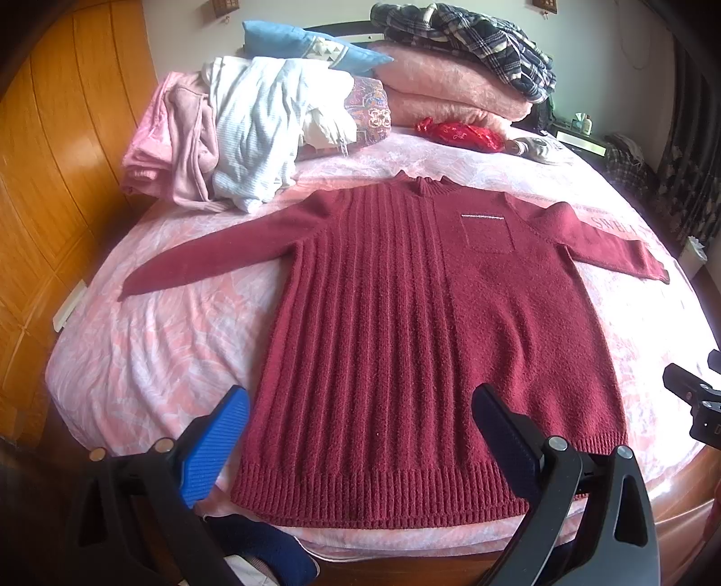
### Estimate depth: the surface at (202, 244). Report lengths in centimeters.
approximately 48.1 centimeters

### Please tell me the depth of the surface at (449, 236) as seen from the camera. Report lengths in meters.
approximately 0.427 meters

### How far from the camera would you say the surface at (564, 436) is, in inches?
approximately 8.6 inches

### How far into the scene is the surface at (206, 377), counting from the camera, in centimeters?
approximately 31.1 centimeters

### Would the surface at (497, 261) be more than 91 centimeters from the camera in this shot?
no

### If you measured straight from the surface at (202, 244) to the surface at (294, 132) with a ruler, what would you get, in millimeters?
approximately 310 millimeters

